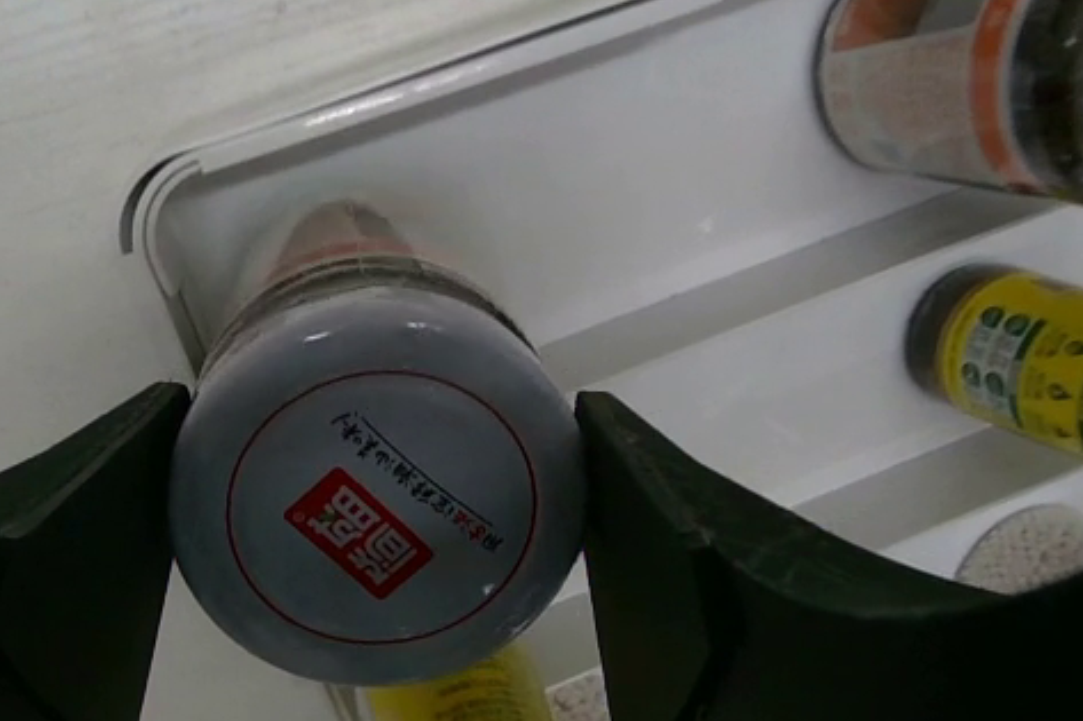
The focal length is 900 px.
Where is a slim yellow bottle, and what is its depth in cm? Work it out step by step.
Pixel: (1049, 358)
Edges: (1026, 433), (1075, 287)
Span in the image = √((1075 - 1026)² + (433 - 287)²) = 154 px
True span ≈ 4.0 cm
Distance from the camera = focal length × true span / span in the image = 900 × 4.0 / 154 = 23.4 cm
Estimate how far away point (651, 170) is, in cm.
23.9
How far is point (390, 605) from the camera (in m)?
0.123
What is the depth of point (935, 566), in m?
0.294
